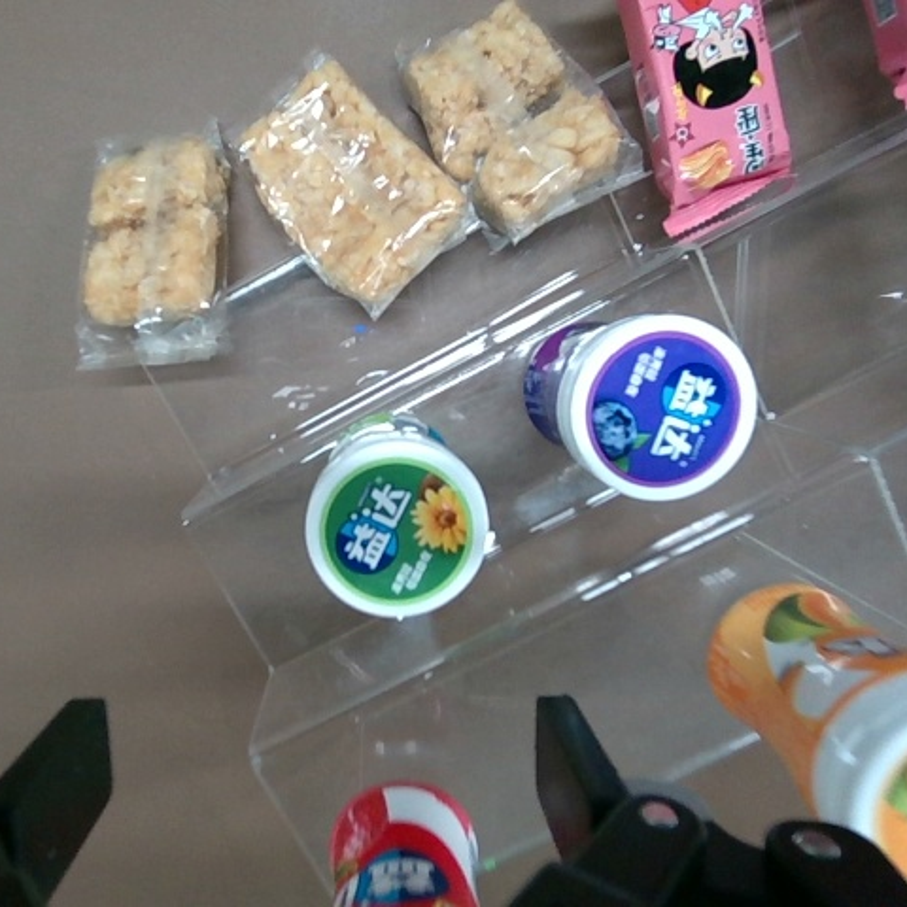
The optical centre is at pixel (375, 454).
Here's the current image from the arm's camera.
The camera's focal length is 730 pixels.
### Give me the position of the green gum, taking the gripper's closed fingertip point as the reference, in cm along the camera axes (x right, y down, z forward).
(1.6, -3.2, 6.1)

